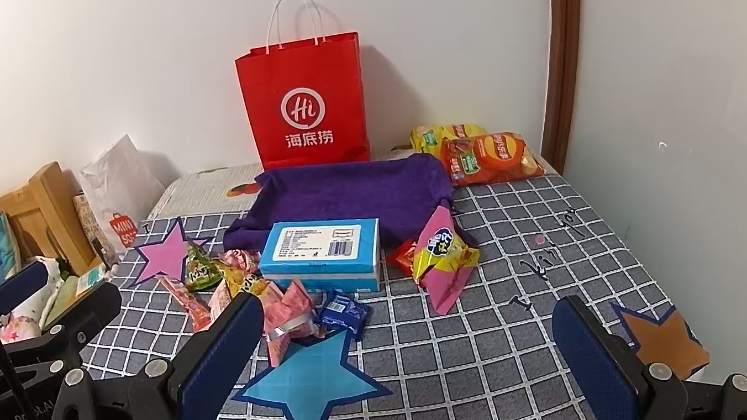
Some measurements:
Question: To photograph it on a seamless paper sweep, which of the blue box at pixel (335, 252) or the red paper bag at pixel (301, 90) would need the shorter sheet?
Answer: the blue box

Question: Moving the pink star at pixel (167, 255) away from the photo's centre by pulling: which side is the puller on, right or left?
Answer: left

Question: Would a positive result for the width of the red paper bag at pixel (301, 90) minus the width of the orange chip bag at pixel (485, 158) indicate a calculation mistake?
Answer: no

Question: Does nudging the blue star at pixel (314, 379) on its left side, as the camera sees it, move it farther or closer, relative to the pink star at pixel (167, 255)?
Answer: farther

